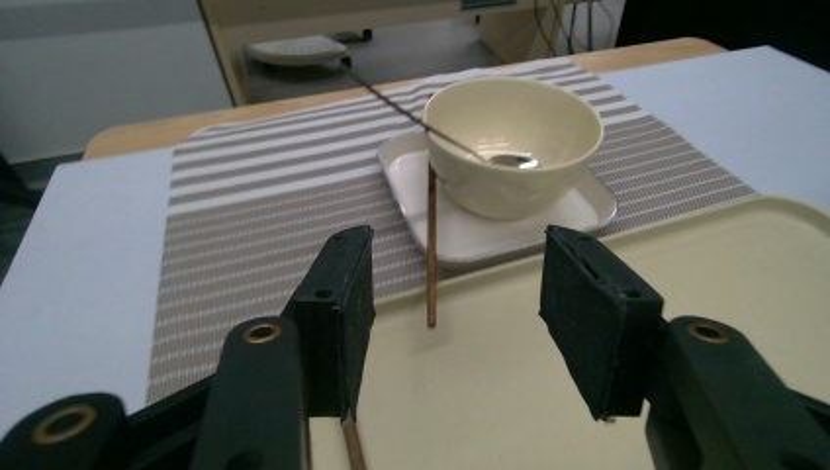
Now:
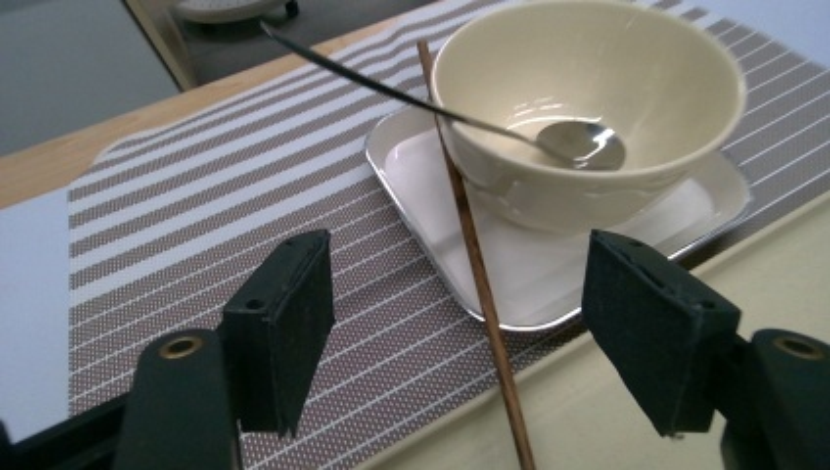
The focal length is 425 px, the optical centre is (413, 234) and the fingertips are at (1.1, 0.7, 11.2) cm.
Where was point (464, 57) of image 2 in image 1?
[450, 103]
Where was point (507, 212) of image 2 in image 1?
[462, 200]
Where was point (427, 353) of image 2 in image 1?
[389, 273]
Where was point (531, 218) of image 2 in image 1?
[478, 205]
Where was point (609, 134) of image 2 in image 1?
[534, 163]
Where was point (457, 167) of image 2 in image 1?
[431, 166]
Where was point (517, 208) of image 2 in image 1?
[469, 196]
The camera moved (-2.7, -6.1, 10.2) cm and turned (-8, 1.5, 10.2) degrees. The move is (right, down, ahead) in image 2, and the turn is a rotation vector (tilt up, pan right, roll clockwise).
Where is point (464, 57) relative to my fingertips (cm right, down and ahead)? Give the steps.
In image 1: (450, 103)
Lens distortion: small
Without the rotation = (450, 103) rotated by (8, -1.5, -10.2) degrees = (410, 31)
Disparity in x = 410 - 464 = -54 px
Pixels from centre = 410 - 413 = -3 px
Depth = (focal length * move right - pixels from centre * move ahead) / disparity = (425 * (-2.7) - (-3) * 10.2) / (-54) = (-1147.5 - (-30.6)) / (-54) = -1116.9 / (-54) = 20.7 cm
Right of the camera = (x - centre x) * depth / focal length = (464 - 413) * 20.7 / 425 = 2.5 cm
Down from the camera = (y - centre y) * depth / focal length = (57 - 234) * 20.7 / 425 = -8.6 cm
From the fingertips = (right, down, depth) - fingertips = (2.5, -8.6, 20.7) - (1.1, 0.7, 11.2) = (1.4, -9.3, 9.5) cm
Between the fingers? no
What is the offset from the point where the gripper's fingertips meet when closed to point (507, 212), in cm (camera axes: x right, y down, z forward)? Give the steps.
In image 1: (462, 200)
Lens distortion: small
Without the rotation = (462, 200) rotated by (8, -1.5, -10.2) degrees = (440, 132)
Disparity in y = 132 - 212 = -80 px
Pixels from centre = 132 - 234 = -102 px
Depth = (focal length * move down - pixels from centre * move ahead) / disparity = (425 * (-6.1) - (-102) * 10.2) / (-80) = (-2592.5 - (-1040.4)) / (-80) = -1552.1 / (-80) = 19.4 cm
Right of the camera = (x - centre x) * depth / focal length = (507 - 413) * 19.4 / 425 = 4.3 cm
Down from the camera = (y - centre y) * depth / focal length = (212 - 234) * 19.4 / 425 = -1.0 cm
From the fingertips = (right, down, depth) - fingertips = (4.3, -1.0, 19.4) - (1.1, 0.7, 11.2) = (3.2, -1.7, 8.2) cm
Between the fingers? no
